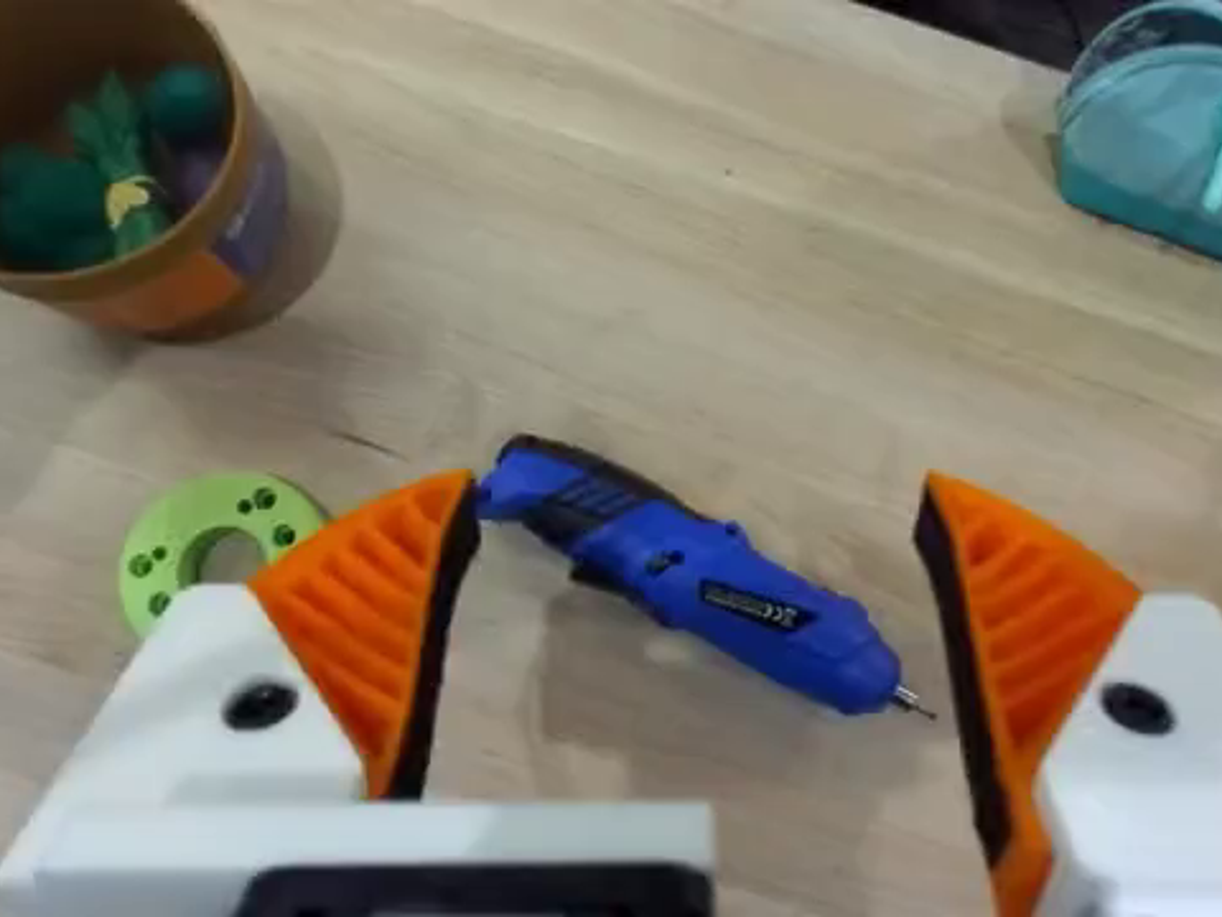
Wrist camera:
**For this image, determine the depth of the bucket.
[A] 60.6 cm
[B] 41.9 cm**
B

**The screwdriver — real length?
[A] 20.0 cm
[B] 28.4 cm
[C] 40.3 cm**
A

**Planning a pinch grasp on the screwdriver: how wide is it?
[A] 1.3 cm
[B] 5.3 cm
[C] 2.0 cm
[D] 3.3 cm**
B

**The disc — depth?
[A] 13.0 cm
[B] 7.3 cm
[C] 23.1 cm
[D] 41.1 cm**
D

**Please report the distance between the lens and the screwdriver.
[A] 159.3 cm
[B] 100.2 cm
[C] 39.6 cm
[D] 63.0 cm**
C

